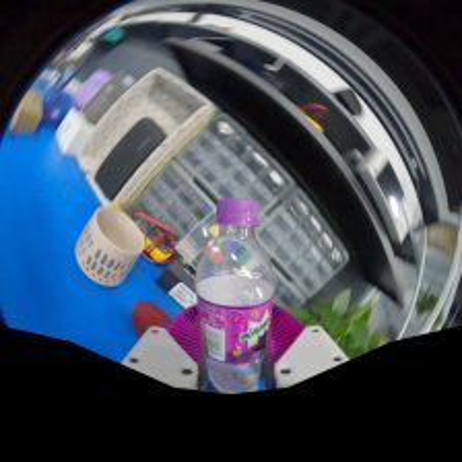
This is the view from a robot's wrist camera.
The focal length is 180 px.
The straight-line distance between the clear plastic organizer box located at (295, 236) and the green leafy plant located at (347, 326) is 27.3 cm.
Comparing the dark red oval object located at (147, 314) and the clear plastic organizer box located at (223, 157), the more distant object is the clear plastic organizer box.
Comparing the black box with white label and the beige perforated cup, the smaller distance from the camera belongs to the beige perforated cup.
